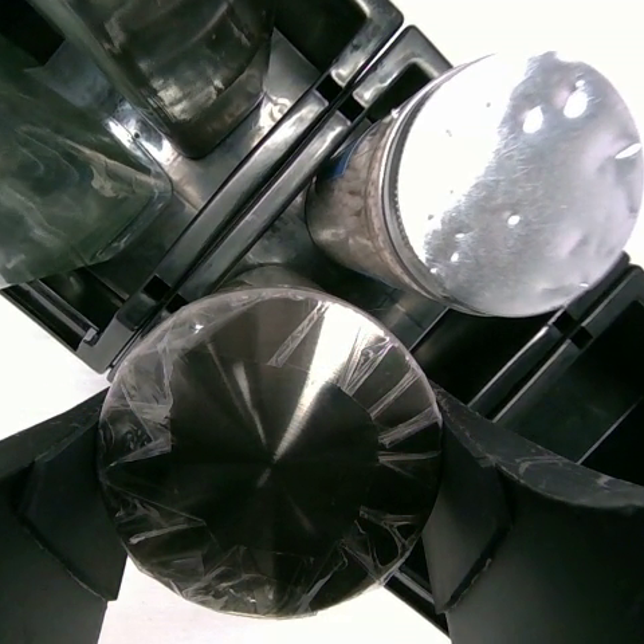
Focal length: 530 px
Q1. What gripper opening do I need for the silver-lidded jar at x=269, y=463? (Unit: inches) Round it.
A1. 3

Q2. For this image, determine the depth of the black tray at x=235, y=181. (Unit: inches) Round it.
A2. 7

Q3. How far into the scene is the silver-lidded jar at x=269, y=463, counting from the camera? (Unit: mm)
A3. 103

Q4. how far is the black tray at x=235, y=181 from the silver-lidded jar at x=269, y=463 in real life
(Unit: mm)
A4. 108

